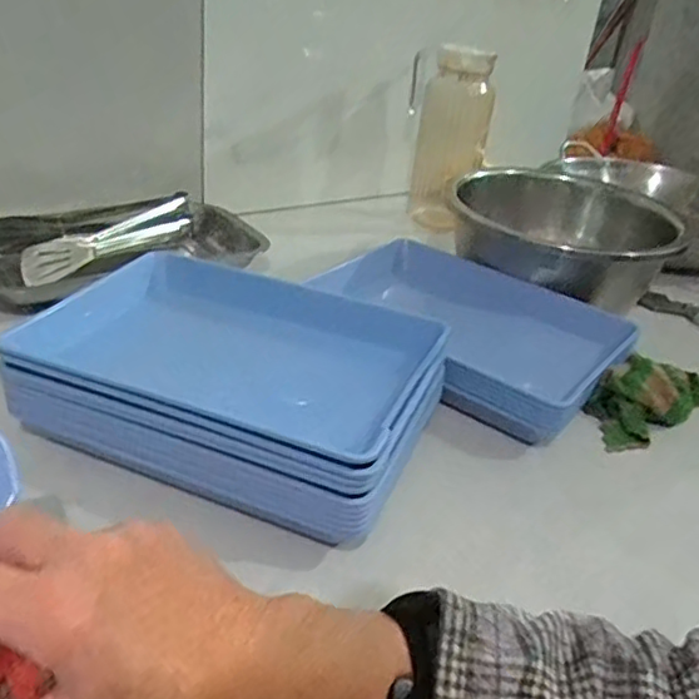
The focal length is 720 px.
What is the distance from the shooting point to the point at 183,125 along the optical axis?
84.2 centimetres

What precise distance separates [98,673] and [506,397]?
0.372 metres

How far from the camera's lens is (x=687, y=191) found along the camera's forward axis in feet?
2.540

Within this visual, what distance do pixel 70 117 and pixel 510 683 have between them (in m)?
0.720

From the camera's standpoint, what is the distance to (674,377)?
1.872ft

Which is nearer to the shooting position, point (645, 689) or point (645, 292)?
point (645, 689)

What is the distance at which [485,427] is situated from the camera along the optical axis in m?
0.582

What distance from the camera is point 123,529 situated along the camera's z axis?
0.952ft

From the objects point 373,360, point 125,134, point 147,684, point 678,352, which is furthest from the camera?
point 125,134

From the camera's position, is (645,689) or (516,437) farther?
(516,437)

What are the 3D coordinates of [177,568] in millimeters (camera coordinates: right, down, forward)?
(-68, 86, 283)

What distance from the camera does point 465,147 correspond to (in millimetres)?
869

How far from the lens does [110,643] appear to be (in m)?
0.255

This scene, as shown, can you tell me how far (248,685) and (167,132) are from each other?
70.2cm

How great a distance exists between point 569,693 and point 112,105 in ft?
2.408

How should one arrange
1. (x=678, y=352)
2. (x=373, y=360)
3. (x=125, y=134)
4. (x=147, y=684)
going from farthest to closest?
1. (x=125, y=134)
2. (x=678, y=352)
3. (x=373, y=360)
4. (x=147, y=684)

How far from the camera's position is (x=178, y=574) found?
28.0cm

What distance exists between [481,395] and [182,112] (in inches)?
20.11

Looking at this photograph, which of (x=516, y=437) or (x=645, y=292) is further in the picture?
(x=645, y=292)

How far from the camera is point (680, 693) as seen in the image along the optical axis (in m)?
0.277

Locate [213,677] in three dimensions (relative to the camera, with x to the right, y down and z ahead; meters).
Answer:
(-0.049, 0.118, 0.257)

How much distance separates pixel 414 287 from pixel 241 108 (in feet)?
1.099

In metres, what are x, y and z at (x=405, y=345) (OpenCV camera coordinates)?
(0.043, -0.003, 0.550)
